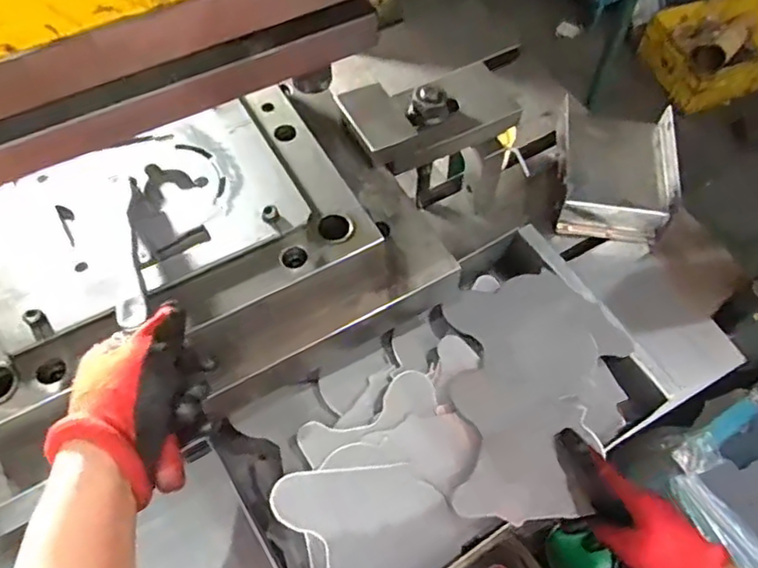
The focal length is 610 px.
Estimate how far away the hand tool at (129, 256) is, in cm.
43.1
